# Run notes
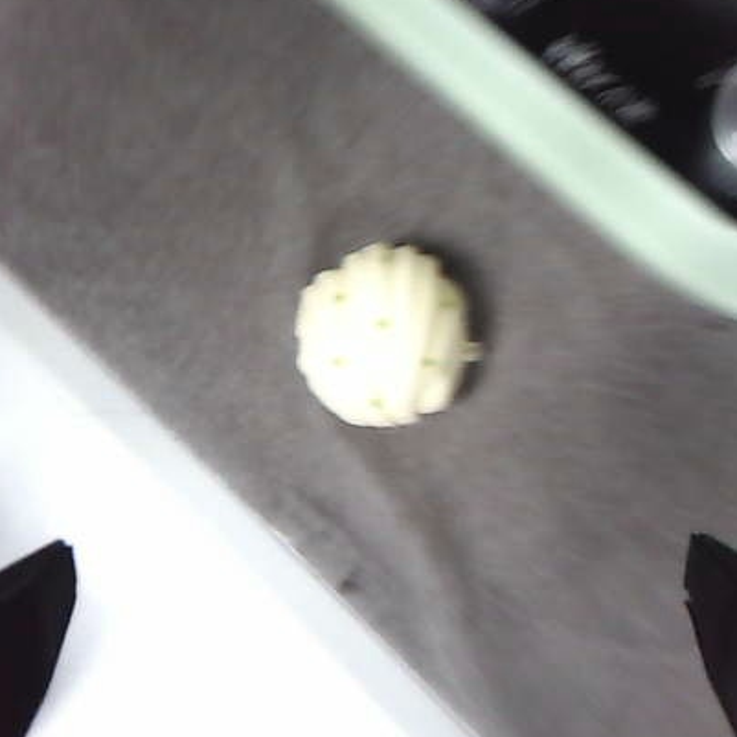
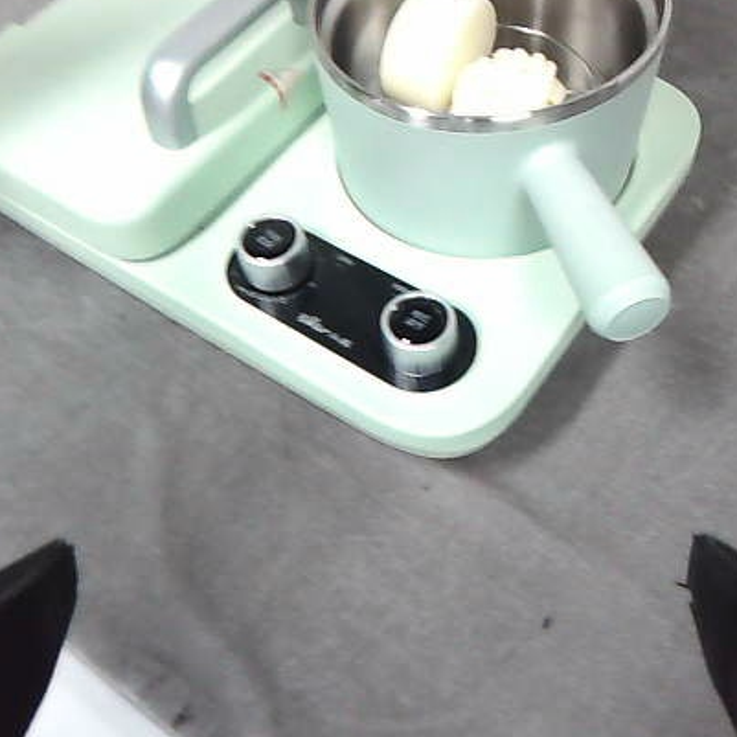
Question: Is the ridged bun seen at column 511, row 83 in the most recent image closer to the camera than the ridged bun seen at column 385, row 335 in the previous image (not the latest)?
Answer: Nope.

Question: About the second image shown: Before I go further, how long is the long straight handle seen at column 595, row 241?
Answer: 86 mm.

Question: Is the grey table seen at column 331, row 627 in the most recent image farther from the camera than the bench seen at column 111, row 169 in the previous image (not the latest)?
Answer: Yep.

